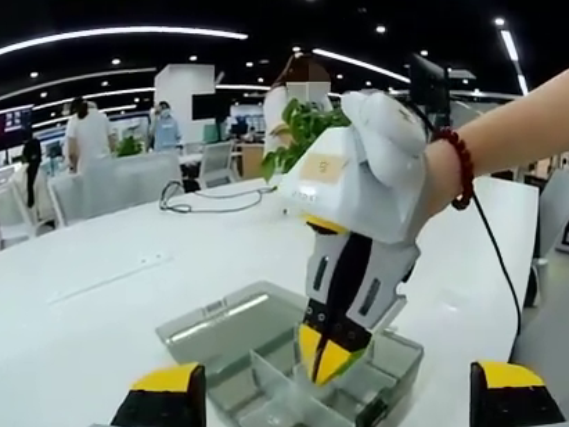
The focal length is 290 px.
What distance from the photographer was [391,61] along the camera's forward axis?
514.1cm

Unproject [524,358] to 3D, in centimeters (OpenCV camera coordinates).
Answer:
(25.6, 15.7, 20.8)

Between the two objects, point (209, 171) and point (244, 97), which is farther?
point (244, 97)

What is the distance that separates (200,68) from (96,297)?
19.981 ft

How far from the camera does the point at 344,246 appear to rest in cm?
20.2

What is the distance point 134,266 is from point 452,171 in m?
0.570

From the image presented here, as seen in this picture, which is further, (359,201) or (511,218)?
(511,218)

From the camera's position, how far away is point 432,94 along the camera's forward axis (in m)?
1.783

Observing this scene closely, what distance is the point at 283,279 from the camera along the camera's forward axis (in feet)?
1.511

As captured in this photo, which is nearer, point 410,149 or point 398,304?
point 410,149

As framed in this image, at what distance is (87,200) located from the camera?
979mm

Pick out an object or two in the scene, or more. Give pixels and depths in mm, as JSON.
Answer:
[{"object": "box", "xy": [231, 384], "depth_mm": 225}]

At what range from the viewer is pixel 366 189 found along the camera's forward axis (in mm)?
136

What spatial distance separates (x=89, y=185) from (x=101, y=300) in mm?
793

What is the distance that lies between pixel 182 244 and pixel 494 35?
5424mm

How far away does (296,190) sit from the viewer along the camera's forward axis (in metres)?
0.150

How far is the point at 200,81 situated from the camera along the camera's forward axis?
546.7 cm

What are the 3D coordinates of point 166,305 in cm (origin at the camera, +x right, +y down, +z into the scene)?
(-18.2, 13.2, 40.0)
